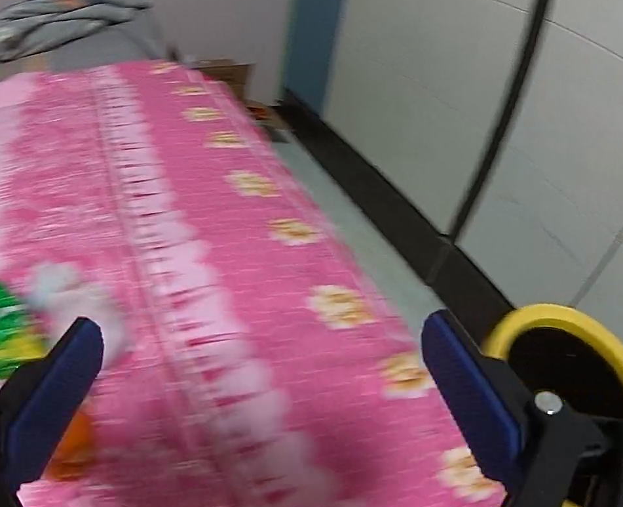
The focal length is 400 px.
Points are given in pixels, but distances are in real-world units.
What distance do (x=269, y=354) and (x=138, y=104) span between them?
0.415m

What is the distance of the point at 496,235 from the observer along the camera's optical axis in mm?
941

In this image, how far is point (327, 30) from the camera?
1346 mm

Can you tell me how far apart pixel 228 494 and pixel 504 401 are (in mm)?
172

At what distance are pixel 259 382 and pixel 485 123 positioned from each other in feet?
2.892

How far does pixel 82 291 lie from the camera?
22.7 centimetres

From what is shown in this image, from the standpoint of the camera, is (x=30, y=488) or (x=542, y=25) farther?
(x=542, y=25)

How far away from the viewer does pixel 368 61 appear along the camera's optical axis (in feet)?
3.935

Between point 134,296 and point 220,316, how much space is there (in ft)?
0.216

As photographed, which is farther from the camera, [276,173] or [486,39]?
[486,39]

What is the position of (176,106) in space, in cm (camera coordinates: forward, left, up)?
(51.9, 18.9, 20.6)

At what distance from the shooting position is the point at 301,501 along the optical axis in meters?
0.193

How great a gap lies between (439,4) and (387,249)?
0.779 meters

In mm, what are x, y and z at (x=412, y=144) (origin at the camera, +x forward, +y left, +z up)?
(1134, -303, 312)

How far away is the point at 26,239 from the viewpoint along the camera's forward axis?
28.5 cm

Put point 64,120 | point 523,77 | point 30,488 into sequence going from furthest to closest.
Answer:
point 523,77
point 64,120
point 30,488

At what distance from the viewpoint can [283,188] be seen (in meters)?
0.444

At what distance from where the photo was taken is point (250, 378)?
250 millimetres

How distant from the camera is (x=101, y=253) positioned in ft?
0.973

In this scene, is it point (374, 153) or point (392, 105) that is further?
point (374, 153)

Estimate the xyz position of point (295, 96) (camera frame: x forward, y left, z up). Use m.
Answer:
(1.671, 0.062, 0.686)

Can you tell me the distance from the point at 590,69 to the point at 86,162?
88.9 centimetres

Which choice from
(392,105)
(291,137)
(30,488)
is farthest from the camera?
(291,137)
